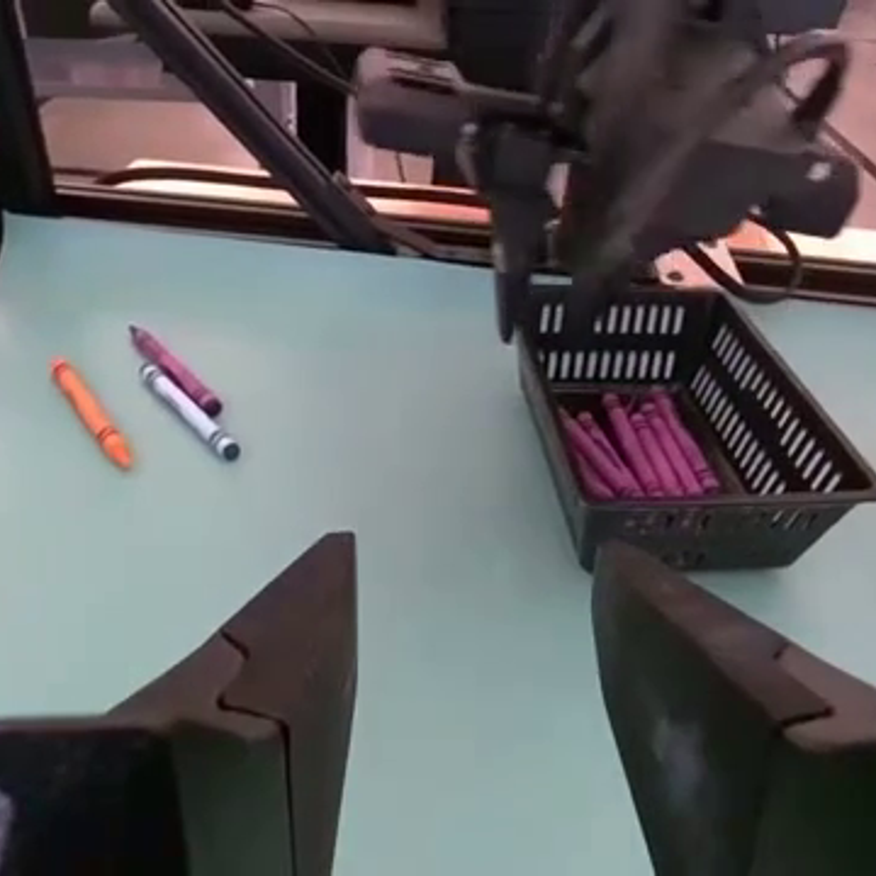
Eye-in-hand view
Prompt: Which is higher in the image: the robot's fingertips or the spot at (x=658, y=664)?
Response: the robot's fingertips

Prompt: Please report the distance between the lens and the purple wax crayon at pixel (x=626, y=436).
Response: 14.3 inches

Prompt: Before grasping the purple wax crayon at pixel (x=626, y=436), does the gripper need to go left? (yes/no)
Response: no

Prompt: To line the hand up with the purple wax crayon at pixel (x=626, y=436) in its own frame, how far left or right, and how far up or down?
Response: right by 3.6 inches, down by 2.8 inches

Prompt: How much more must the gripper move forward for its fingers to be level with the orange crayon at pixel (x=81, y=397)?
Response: 9.9 inches

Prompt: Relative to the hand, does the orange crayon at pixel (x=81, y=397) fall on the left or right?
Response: left

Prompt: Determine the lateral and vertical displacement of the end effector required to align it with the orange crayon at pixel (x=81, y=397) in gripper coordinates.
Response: left by 6.4 inches, down by 2.1 inches

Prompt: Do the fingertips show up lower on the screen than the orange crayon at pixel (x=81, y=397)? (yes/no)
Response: yes

